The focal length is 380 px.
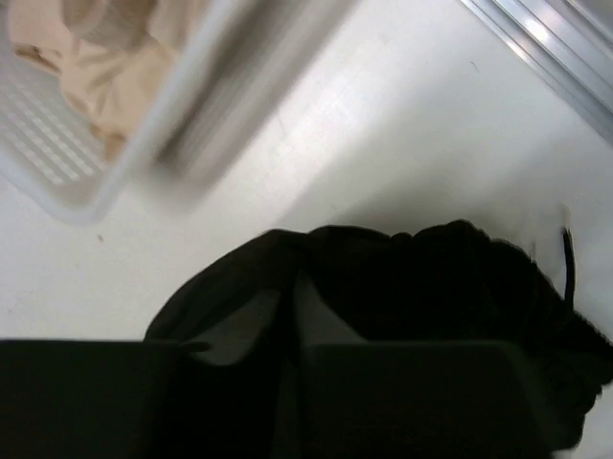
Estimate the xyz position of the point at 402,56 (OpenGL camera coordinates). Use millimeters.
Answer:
(73, 135, -282)

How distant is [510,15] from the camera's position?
256 mm

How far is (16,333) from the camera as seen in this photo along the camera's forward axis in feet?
1.640

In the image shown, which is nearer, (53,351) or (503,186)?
(53,351)

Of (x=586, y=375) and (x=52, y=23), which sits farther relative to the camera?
(x=52, y=23)

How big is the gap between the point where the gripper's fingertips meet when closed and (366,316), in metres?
0.097

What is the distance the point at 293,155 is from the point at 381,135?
0.077 metres

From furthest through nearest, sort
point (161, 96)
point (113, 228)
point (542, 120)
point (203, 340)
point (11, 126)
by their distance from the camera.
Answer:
point (113, 228), point (11, 126), point (542, 120), point (161, 96), point (203, 340)

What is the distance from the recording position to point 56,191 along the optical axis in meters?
0.288

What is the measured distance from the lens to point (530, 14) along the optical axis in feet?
0.831

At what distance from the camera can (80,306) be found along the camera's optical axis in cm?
45.1

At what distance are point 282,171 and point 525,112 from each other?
194mm

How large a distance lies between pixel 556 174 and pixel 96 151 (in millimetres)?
377

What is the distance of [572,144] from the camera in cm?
26.6

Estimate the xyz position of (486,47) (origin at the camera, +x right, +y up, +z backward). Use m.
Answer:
(0.128, 0.135, -0.265)

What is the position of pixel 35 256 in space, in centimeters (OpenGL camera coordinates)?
(-32.9, -2.6, -45.0)

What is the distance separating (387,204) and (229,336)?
0.251 m

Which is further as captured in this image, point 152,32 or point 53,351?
point 152,32

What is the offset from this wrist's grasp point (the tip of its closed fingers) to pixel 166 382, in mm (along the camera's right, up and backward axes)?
(-7, 3, 114)

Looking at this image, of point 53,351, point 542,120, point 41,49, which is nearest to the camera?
point 53,351

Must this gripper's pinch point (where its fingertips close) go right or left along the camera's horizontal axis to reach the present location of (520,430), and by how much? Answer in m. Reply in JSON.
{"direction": "right", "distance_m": 0.023}

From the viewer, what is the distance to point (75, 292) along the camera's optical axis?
44.7 cm

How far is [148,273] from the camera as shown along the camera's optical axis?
40.7 cm

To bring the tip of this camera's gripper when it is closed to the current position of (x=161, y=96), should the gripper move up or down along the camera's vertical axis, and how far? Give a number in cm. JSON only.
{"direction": "up", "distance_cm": 10.5}

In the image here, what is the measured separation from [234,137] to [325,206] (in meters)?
0.103

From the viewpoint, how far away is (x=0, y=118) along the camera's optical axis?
0.300 m

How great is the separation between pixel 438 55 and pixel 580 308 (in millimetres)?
225
